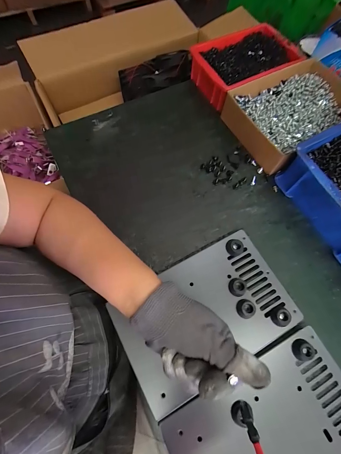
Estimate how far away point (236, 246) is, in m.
0.323
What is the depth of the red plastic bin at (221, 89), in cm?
46.0
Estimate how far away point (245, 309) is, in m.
0.291
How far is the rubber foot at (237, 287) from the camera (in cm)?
31.0
